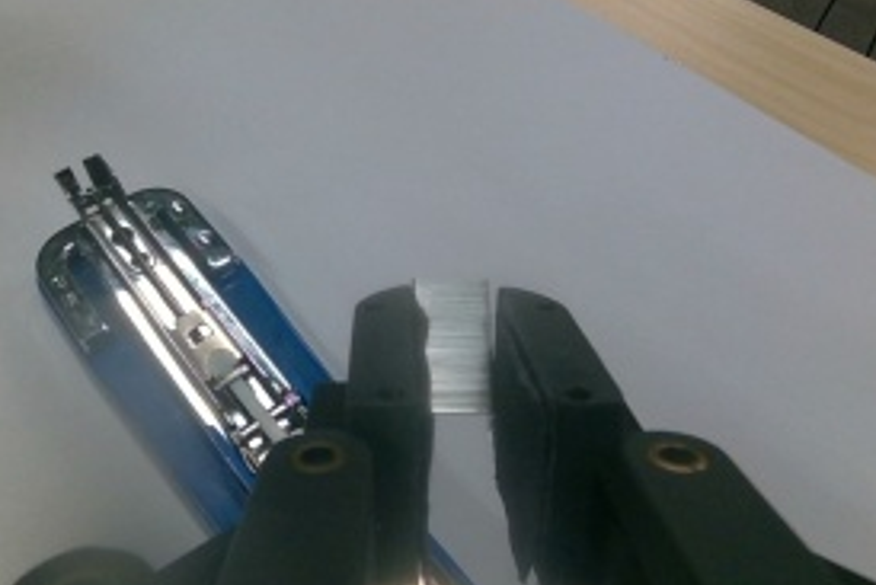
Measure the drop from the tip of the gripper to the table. I'd estimate 0.091 metres.
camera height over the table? It's 0.187 metres up.
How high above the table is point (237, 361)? Its height is 0.031 metres.
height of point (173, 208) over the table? It's 0.018 metres up.
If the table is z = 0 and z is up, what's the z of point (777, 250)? Its height is 0.000 metres.
